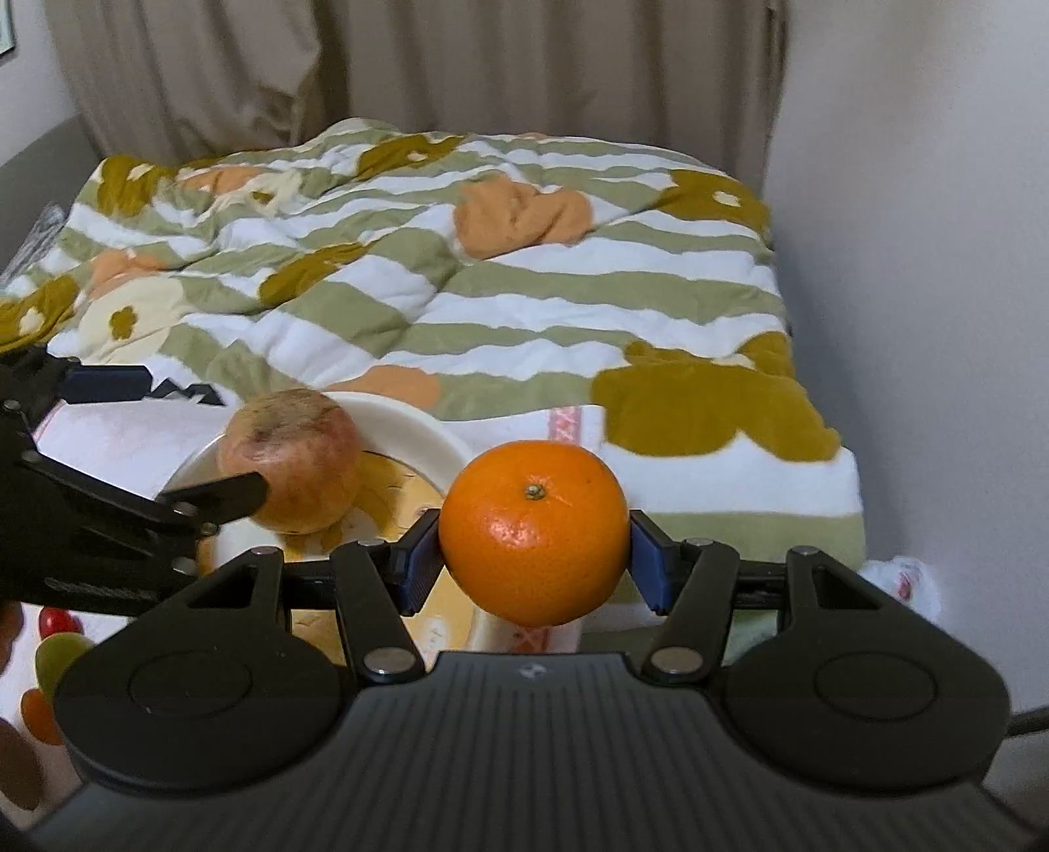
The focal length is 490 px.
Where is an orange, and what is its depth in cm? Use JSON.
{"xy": [533, 525], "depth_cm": 11.3}
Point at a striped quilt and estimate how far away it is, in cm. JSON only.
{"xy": [584, 291], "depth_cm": 64.8}
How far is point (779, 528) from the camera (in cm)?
32.8
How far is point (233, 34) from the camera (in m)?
0.813
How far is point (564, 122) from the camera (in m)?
1.123
